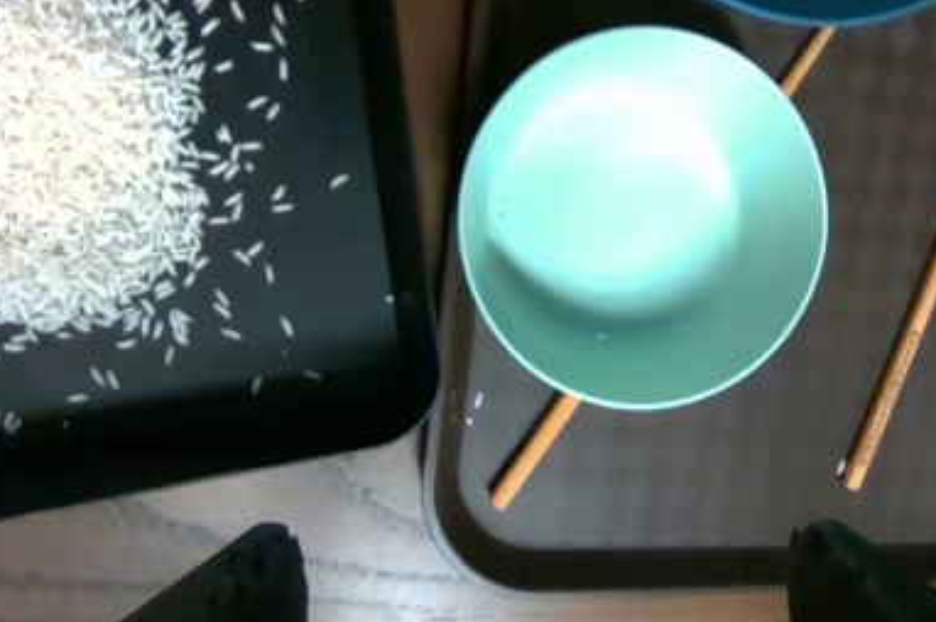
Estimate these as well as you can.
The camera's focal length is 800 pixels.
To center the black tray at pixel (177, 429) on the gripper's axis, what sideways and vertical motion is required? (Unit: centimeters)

Left by 12.3 cm and down by 9.1 cm.

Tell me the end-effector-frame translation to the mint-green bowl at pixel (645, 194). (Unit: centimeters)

Right by 3.9 cm, down by 2.8 cm and forward by 20.8 cm.

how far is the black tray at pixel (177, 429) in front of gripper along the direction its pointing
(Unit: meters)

About 0.149 m.

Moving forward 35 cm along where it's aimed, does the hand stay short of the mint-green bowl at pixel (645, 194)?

No.

